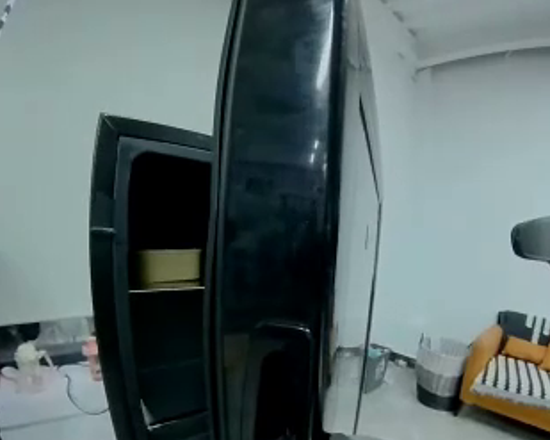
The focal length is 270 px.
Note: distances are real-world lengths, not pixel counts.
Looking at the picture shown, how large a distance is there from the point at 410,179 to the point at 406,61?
1089 mm

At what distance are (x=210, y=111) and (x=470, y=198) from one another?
193.2cm

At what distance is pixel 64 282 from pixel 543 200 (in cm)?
284.8

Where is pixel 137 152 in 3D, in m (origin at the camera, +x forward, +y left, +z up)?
(0.255, 0.130, 0.069)

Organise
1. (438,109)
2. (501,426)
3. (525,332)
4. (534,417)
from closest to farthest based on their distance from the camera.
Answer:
(534,417) < (501,426) < (525,332) < (438,109)

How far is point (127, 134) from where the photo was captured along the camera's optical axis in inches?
9.79

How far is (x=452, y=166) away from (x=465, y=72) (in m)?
0.898

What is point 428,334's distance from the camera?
6.232ft

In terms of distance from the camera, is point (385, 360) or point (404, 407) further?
point (385, 360)

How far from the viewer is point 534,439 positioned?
0.701 meters

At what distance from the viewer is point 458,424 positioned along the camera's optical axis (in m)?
0.991

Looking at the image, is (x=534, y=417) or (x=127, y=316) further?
(x=534, y=417)

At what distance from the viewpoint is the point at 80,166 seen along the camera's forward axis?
1067 millimetres

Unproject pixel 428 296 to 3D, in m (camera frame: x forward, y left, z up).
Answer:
(1.984, -1.302, -0.597)

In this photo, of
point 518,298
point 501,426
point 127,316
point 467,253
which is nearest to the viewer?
point 127,316

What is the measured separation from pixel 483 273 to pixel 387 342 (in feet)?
3.367

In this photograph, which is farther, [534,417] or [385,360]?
[385,360]

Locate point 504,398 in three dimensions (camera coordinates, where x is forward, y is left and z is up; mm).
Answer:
(857, -1177, -831)

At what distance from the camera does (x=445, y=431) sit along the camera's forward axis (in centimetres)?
95.1

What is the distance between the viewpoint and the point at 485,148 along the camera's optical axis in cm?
182.3

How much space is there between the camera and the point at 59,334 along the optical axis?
1.226 m

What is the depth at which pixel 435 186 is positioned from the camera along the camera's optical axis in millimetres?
2106

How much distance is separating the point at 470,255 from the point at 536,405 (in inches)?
48.82
